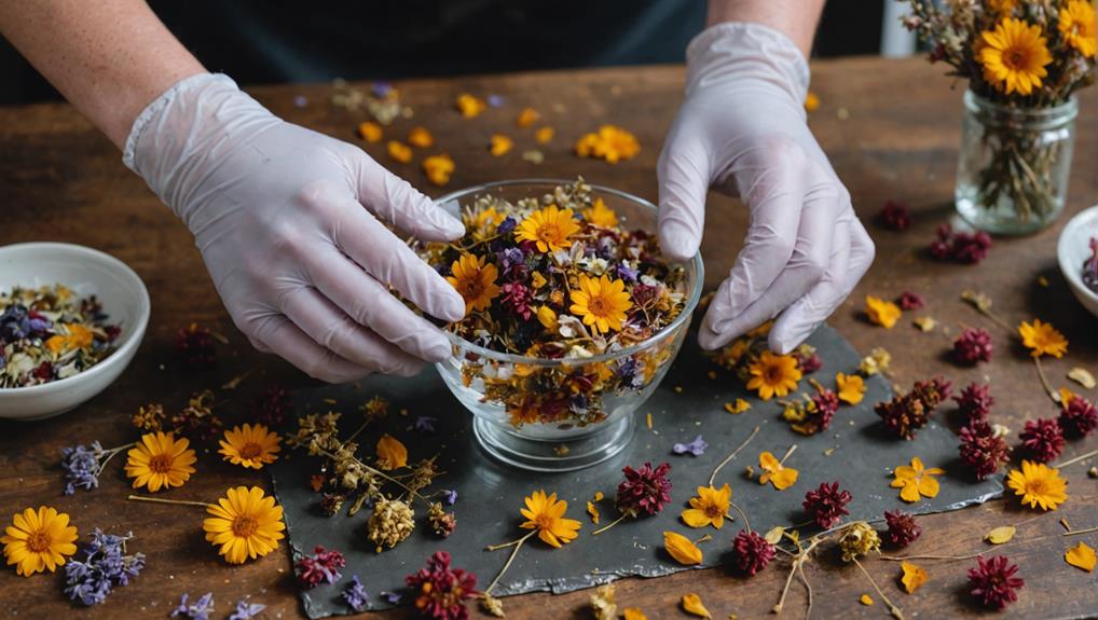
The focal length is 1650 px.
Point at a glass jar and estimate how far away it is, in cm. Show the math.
Location: (1014, 165)
Opposite edges: (996, 233), (1028, 109)
Apparent span = sqrt((1028 - 996)^2 + (233 - 109)^2) = 128 px
Physical span ≈ 7.6 cm
Distance from the camera = focal length * physical span / apparent span = 1650 * 7.6 / 128 = 98.0 cm
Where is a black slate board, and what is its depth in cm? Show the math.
Location: (637, 535)
Opposite edges: (287, 512), (957, 441)
Apparent span = sqrt((957 - 287)^2 + (512 - 441)^2) = 674 px
Physical span ≈ 33.6 cm
Distance from the camera = focal length * physical span / apparent span = 1650 * 33.6 / 674 = 82.3 cm
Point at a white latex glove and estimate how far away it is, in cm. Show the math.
Location: (298, 232)
Opposite edges: (153, 104), (436, 360)
Apparent span = sqrt((436 - 153)^2 + (360 - 104)^2) = 382 px
Physical span ≈ 19.1 cm
Distance from the camera = focal length * physical span / apparent span = 1650 * 19.1 / 382 = 82.5 cm
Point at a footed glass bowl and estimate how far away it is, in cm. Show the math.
Location: (564, 387)
Opposite edges: (527, 469), (626, 194)
Apparent span = sqrt((626 - 527)^2 + (469 - 194)^2) = 292 px
Physical span ≈ 14.1 cm
Distance from the camera = focal length * physical span / apparent span = 1650 * 14.1 / 292 = 79.7 cm
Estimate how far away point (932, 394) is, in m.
0.856
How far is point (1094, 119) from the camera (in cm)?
110.0
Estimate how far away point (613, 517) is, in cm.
80.3
